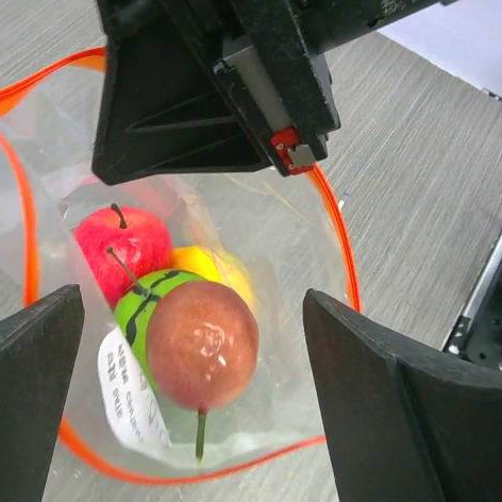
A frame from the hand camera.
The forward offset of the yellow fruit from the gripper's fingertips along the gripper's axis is 11.3 cm.
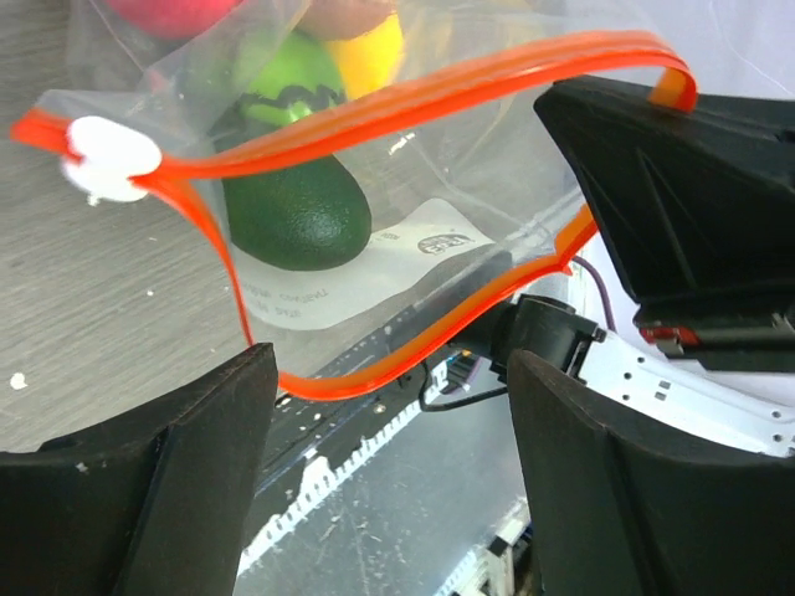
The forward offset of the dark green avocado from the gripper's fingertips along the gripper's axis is 7.9 cm.
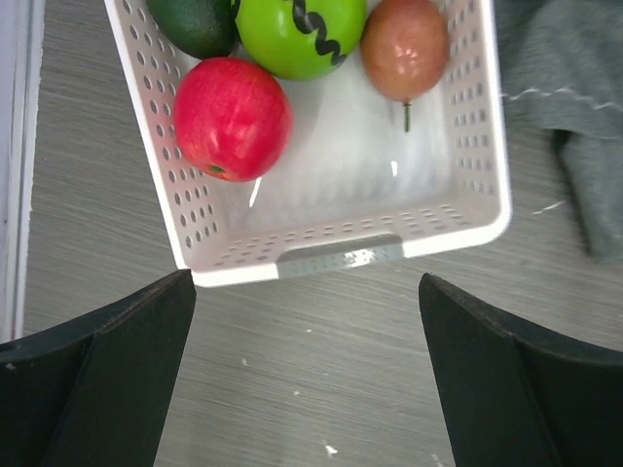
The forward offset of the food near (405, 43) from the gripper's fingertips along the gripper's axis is 15.5 cm.
